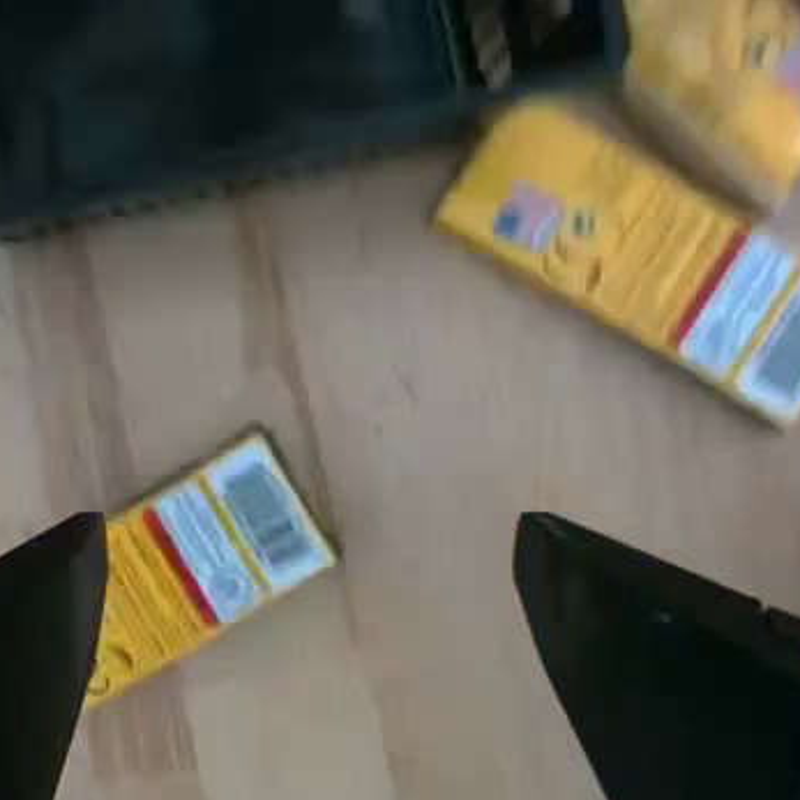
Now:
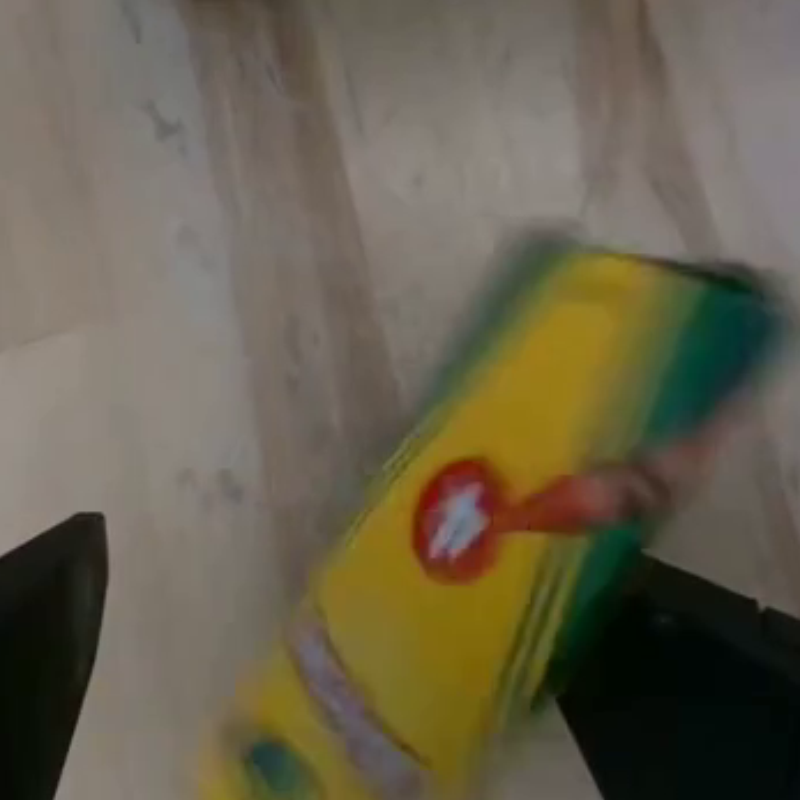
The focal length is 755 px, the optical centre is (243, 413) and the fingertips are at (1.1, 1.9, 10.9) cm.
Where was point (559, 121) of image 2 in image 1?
[231, 320]
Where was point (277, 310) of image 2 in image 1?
[63, 422]
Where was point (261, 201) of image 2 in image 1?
[53, 350]
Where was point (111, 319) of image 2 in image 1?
out of view
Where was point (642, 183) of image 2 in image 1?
[273, 368]
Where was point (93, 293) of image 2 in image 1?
out of view
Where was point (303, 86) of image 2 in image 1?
[82, 281]
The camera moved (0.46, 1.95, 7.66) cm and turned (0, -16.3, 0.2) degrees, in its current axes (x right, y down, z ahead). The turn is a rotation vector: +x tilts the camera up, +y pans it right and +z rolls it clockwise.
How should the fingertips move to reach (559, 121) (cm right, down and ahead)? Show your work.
Same point in image 1: (231, 320)
Lens distortion: small
Corrected for the turn = (231, 320) rotated by (0, 16.3, -0.2) degrees = (450, 316)
Parallax in y = 316 - 121 = 195 px
Pixels from centre = 316 - 413 = -97 px
Depth = (focal length · move down - pixels from centre · move ahead) / parallax = (755 · 1.95 - (-97) · 7.66) / 195 = (1472.25 - (-743.02)) / 195 = 2215.27 / 195 = 11.4 cm
Right of the camera = (x - centre x) · depth / focal length = (559 - 243) · 11.4 / 755 = 4.8 cm
Down from the camera = (y - centre y) · depth / focal length = (121 - 413) · 11.4 / 755 = -4.4 cm
Offset = (right, down, depth) - fingertips = (4.8, -4.4, 11.4) - (1.1, 1.9, 10.9) = (3.7, -6.3, 0.5) cm
Between the fingers? no
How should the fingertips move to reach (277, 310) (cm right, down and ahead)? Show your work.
Same point in image 1: (63, 422)
Lens distortion: small
Corrected for the turn = (63, 422) rotated by (0, 16.3, -0.2) degrees = (281, 422)
Parallax in y = 422 - 310 = 112 px
Pixels from centre = 422 - 413 = 9 px
Depth = (focal length · move down - pixels from centre · move ahead) / parallax = (755 · 1.95 - 9 · 7.66) / 112 = (1472.25 - 68.94) / 112 = 1403.31 / 112 = 12.5 cm
Right of the camera = (x - centre x) · depth / focal length = (277 - 243) · 12.5 / 755 = 0.6 cm
Down from the camera = (y - centre y) · depth / focal length = (310 - 413) · 12.5 / 755 = -1.7 cm
Offset = (right, down, depth) - fingertips = (0.6, -1.7, 12.5) - (1.1, 1.9, 10.9) = (-0.5, -3.6, 1.6) cm
Between the fingers? no
